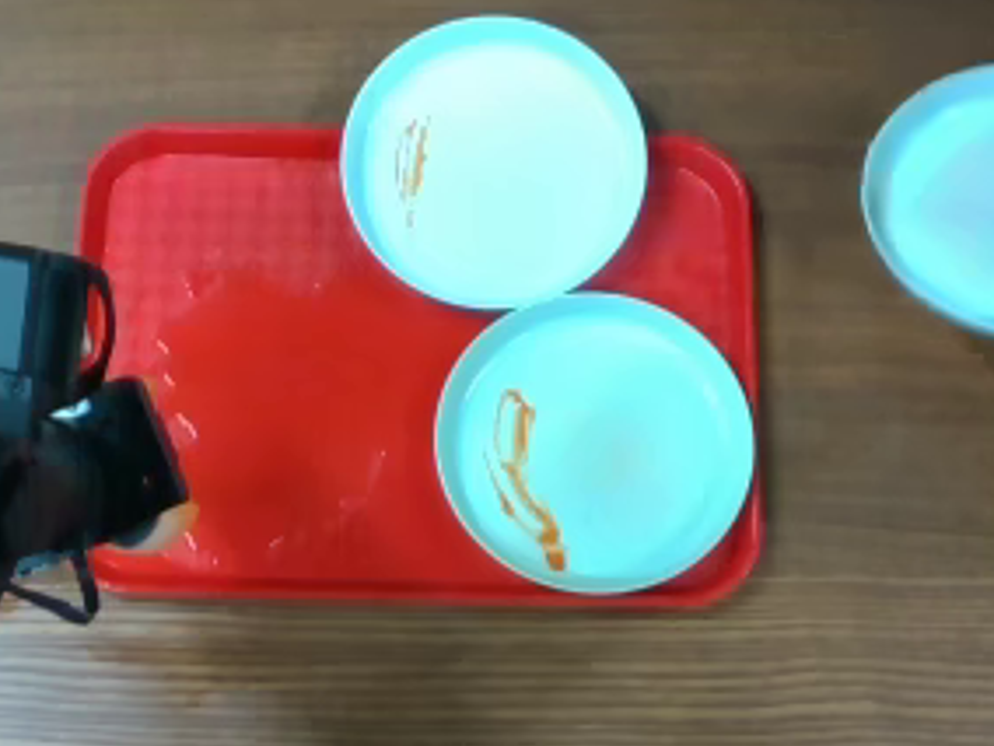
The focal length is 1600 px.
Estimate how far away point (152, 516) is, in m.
0.73
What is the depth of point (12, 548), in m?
0.57
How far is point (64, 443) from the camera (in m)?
0.68
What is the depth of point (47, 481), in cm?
60.3
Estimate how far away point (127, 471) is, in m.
0.73
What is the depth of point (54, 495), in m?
0.61
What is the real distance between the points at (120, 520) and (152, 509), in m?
0.02
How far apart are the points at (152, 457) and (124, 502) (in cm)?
2.5
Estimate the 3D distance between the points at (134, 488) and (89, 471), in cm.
4.4
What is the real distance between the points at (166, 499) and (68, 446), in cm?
6.5
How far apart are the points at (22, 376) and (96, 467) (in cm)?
9.6
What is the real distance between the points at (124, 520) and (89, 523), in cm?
2.9
